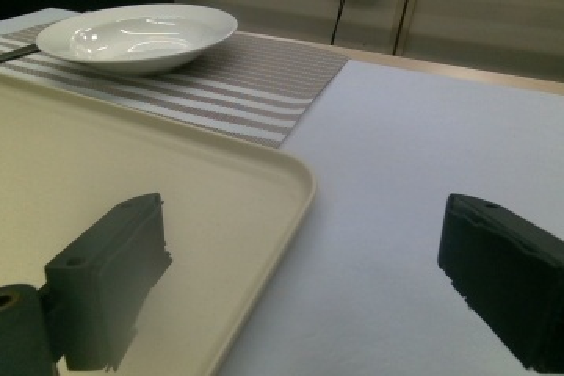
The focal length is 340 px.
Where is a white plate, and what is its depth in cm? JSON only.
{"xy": [138, 39], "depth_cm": 42.4}
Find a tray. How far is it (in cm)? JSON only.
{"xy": [50, 152], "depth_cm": 24.1}
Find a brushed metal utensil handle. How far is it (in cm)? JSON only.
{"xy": [22, 50], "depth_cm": 40.5}
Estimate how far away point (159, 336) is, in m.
0.145
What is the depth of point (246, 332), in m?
0.149
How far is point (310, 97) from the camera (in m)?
0.314
